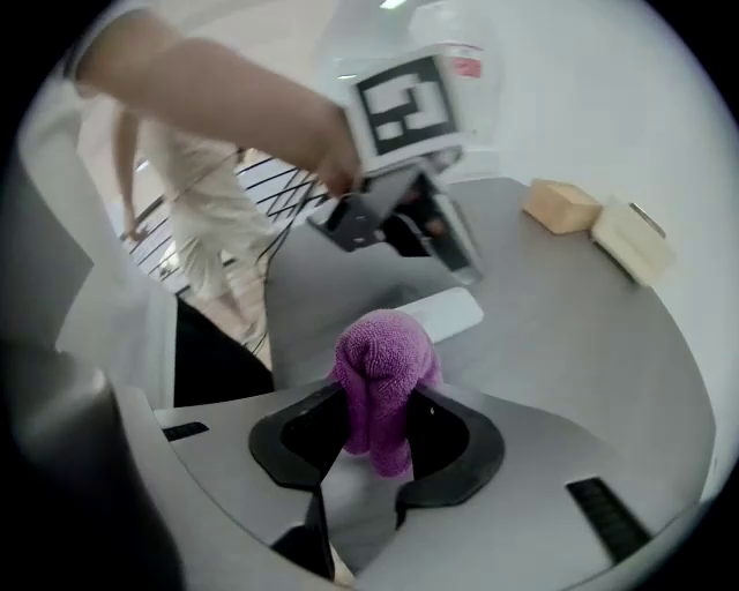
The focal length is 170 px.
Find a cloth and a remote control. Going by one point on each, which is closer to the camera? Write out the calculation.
Cloth: at (382, 381), depth ≈ 8.7 cm
Remote control: at (438, 314), depth ≈ 18.5 cm
Comparison: 8.7 < 18.5
Closer to the camera: cloth
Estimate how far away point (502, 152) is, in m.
0.430
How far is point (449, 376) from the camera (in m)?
0.152
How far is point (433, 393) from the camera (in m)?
0.079
